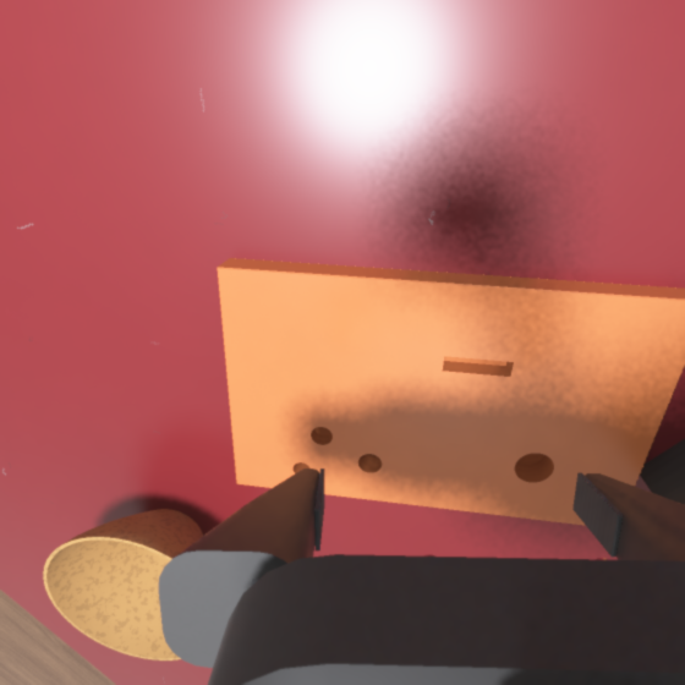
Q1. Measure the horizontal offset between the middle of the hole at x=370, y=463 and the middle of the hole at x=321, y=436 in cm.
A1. About 2.7 centimeters

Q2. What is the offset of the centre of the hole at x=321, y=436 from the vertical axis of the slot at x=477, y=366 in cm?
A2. About 7.9 centimeters

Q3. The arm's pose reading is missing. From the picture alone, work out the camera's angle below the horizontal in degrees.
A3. About 64 degrees

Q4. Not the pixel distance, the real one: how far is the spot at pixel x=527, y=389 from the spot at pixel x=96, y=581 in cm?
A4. About 26.4 centimeters

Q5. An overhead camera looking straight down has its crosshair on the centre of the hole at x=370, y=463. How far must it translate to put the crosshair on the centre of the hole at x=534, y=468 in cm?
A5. About 7.5 centimeters

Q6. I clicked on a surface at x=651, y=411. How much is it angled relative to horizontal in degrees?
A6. About 0 degrees

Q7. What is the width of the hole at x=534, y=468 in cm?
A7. About 1.7 centimeters

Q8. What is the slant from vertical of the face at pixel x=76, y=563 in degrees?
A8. About 29 degrees

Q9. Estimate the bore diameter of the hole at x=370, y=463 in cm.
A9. About 1.2 centimeters

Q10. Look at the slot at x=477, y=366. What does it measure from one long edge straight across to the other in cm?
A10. About 0.7 centimeters

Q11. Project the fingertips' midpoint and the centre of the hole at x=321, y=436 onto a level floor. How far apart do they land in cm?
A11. About 5.8 centimeters

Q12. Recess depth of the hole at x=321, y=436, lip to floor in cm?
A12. About 0.7 centimeters

